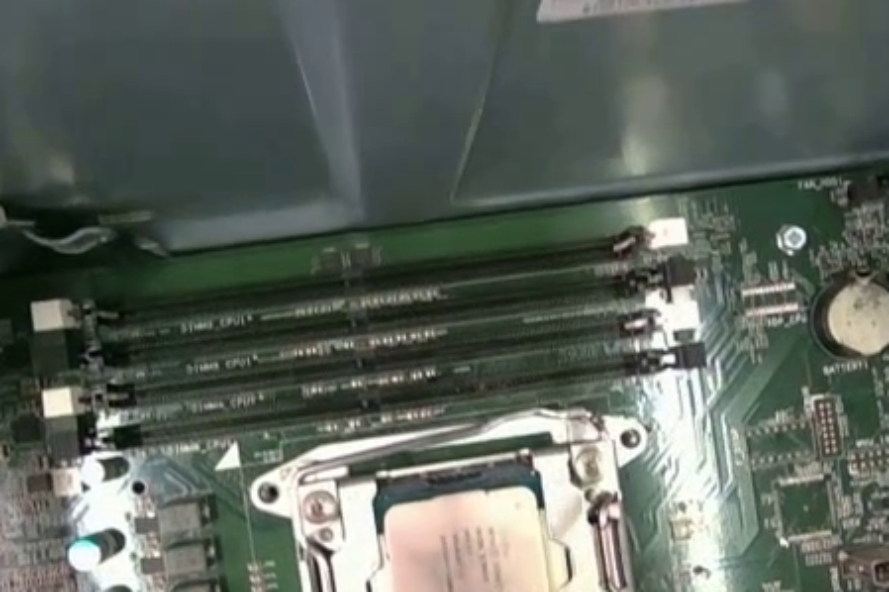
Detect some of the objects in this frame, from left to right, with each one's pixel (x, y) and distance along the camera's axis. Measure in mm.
- cylindrical capacitor: [86, 553]; 191 mm
- cylindrical capacitor: [96, 470]; 192 mm

